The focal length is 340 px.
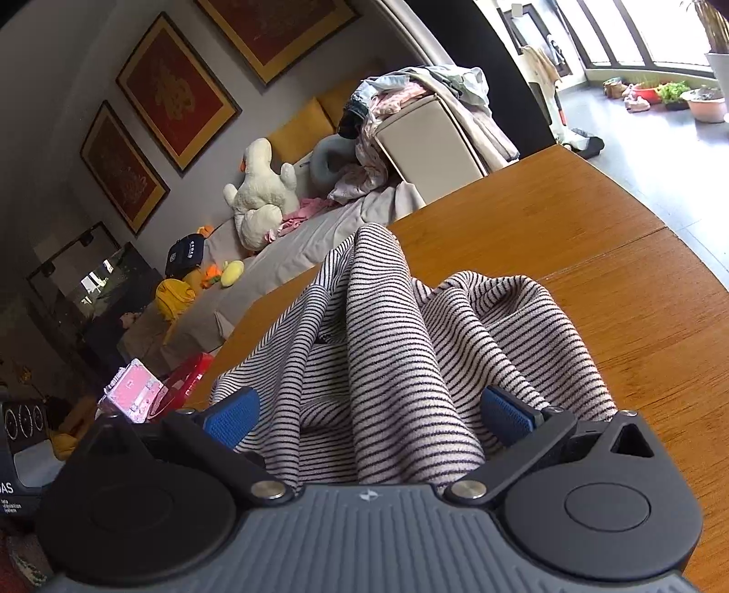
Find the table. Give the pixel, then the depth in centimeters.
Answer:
(615, 255), 17.4 centimeters

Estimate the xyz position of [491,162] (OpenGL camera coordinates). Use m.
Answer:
(0.413, 0.495, -1.015)

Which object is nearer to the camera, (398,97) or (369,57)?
(398,97)

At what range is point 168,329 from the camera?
1854 millimetres

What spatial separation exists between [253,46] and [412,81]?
1.260 metres

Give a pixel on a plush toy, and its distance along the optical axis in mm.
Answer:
(262, 191), 1653 mm

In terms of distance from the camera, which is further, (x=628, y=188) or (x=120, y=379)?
(x=628, y=188)

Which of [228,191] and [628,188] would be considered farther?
[228,191]

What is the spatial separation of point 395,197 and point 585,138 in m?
1.257

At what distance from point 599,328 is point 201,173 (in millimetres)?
2464

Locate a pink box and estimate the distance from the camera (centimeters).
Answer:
[132, 392], 91.8 centimeters

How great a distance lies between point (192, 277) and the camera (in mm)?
2080

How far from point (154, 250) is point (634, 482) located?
10.453 ft

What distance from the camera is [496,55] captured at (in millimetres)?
1058

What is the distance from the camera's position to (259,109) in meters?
1.709

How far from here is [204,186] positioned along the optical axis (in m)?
2.082

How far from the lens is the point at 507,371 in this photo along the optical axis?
0.126 meters

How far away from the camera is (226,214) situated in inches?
85.39

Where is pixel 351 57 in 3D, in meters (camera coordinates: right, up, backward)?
(-0.091, 1.346, -1.449)

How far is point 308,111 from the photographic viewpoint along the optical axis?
160.0cm
